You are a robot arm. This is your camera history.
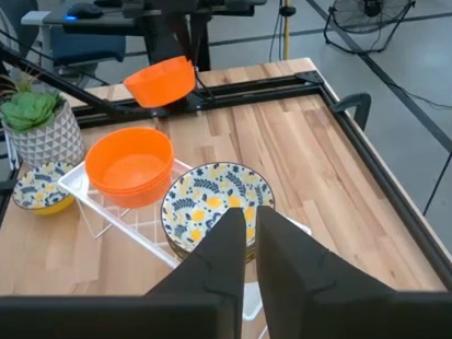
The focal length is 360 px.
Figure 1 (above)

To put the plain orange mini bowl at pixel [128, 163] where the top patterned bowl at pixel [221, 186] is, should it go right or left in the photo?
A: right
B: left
A
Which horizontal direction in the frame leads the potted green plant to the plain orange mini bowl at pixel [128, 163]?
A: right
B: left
A
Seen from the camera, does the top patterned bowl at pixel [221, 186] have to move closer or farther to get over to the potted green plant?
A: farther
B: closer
A
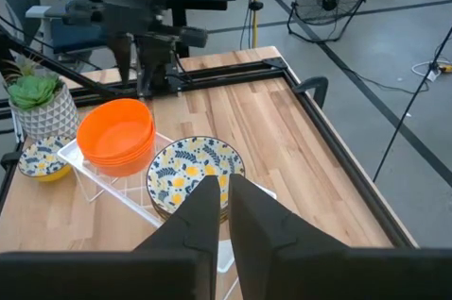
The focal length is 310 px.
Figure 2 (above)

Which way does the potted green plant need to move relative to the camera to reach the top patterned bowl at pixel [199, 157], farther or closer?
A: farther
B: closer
B
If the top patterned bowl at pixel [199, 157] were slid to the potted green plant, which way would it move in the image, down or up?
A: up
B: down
A
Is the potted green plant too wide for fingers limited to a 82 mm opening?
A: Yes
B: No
A
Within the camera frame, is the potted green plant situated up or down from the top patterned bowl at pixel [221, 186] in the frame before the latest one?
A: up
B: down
A
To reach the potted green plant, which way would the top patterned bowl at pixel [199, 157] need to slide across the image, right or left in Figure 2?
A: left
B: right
A
